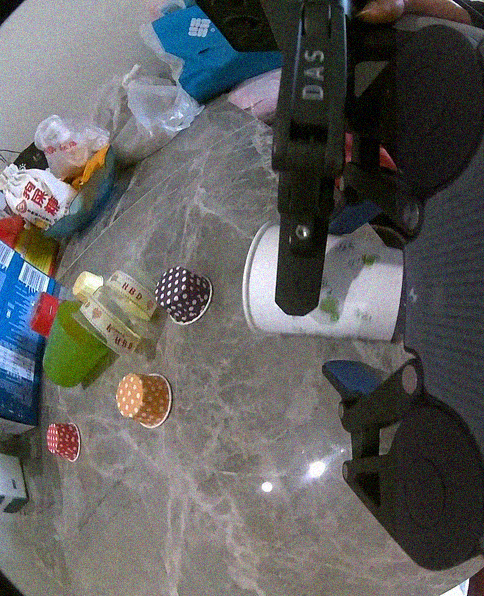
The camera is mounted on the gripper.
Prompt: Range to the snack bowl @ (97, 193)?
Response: 452 millimeters

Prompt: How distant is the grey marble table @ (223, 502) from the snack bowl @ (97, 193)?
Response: 552 millimeters

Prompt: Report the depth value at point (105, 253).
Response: 395 millimeters

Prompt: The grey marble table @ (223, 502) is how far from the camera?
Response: 157 millimeters

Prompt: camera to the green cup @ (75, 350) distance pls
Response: 230 millimeters

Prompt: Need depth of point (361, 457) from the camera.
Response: 80 millimeters

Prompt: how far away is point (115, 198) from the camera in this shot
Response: 489 millimeters

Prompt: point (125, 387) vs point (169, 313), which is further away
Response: Point (169, 313)

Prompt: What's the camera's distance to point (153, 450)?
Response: 199 millimeters

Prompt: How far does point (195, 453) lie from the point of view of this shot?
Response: 184 millimeters

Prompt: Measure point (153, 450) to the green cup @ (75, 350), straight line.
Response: 128 millimeters

